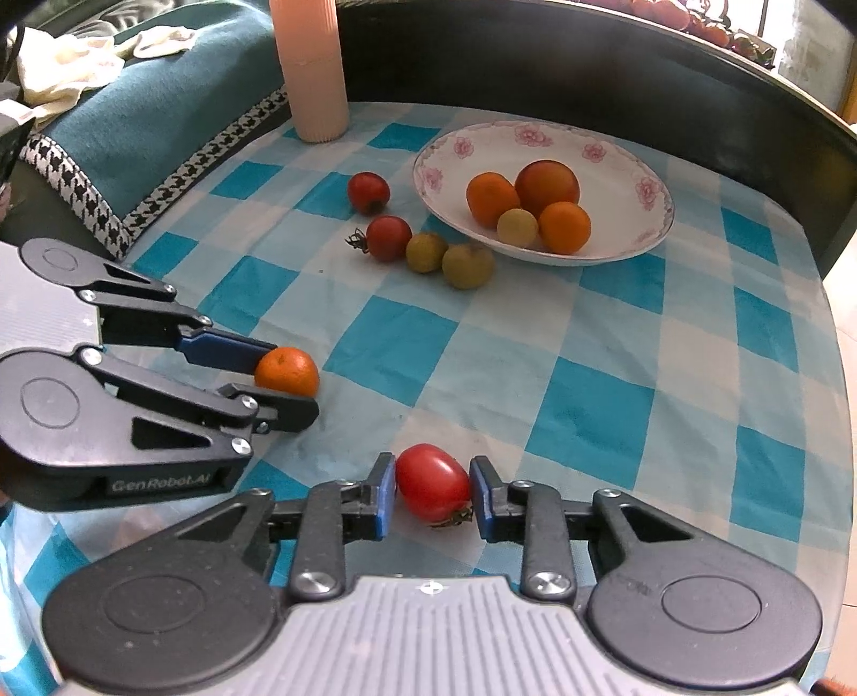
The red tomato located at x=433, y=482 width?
2.3 cm
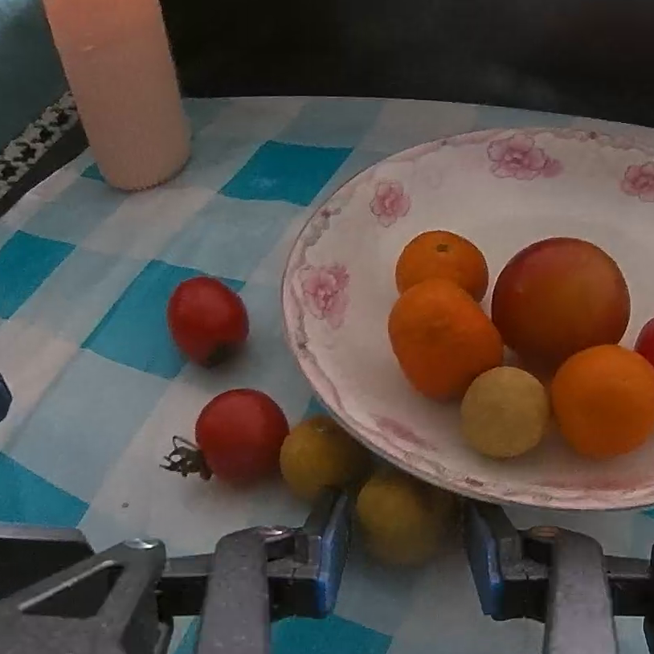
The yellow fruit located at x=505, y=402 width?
2.5 cm
